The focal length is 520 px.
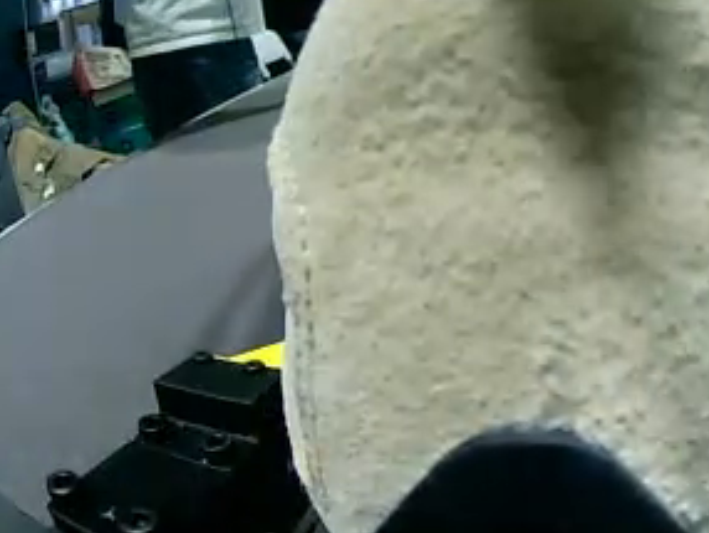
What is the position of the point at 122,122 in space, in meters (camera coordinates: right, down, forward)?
(-1.113, -0.565, 2.222)

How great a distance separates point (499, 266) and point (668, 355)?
0.02 metres

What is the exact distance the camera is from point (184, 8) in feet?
3.98

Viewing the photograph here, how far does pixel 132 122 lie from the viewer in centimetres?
226.5

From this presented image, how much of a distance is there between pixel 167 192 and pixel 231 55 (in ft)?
3.53

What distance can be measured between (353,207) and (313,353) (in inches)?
0.76

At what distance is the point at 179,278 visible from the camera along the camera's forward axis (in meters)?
0.24

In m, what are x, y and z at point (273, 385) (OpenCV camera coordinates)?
(-0.015, 0.021, 0.092)

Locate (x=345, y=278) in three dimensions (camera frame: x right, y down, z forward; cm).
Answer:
(-0.1, 0.1, 6.2)

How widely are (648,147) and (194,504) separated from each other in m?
0.07

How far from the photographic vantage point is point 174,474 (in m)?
0.07

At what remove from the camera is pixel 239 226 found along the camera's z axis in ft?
0.91

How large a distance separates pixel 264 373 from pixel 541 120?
0.222 feet

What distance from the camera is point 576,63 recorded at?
4.7 centimetres

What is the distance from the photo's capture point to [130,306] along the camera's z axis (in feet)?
0.73

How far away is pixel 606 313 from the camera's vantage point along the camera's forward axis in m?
0.05

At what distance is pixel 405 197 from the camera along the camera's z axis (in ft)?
0.19

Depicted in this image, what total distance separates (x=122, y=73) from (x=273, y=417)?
2514mm
